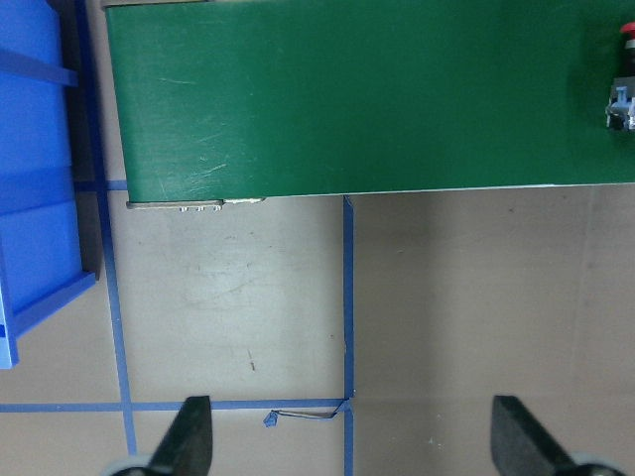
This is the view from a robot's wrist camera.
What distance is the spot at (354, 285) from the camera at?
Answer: I'd say 471 mm.
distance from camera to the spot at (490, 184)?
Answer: Estimated at 375 mm.
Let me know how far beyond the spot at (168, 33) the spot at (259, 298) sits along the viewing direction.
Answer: I'd say 122 mm.
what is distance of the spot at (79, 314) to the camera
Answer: I'd say 476 mm.
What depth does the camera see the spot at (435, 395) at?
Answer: 498 mm from the camera.
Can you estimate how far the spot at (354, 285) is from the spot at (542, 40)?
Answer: approx 269 mm
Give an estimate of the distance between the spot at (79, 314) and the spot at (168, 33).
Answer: Just about 298 mm.
